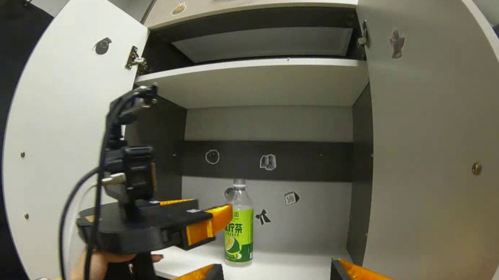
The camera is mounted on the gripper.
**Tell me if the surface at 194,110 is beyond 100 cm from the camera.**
No

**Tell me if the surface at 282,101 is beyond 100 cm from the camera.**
No

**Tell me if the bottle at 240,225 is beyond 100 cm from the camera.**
No

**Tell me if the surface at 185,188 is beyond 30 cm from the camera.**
Yes

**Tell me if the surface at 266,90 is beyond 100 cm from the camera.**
No

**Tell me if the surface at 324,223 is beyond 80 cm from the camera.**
No

